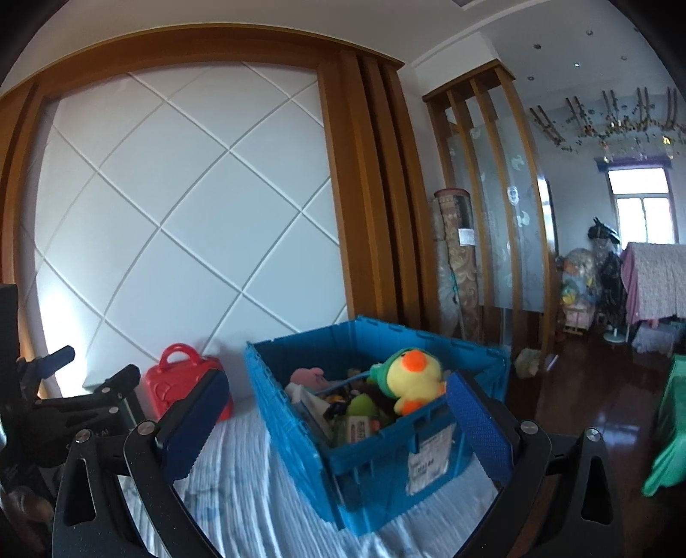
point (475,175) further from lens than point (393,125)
Yes
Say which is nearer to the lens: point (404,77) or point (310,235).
Between point (310,235) and point (404,77), the nearer to the camera turns out to be point (310,235).
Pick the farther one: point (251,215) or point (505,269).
Depth comparison of point (251,215) and point (505,269): the farther is point (505,269).
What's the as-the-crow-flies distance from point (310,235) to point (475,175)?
The estimated distance from point (475,175) to point (310,235) is 1.133 m.
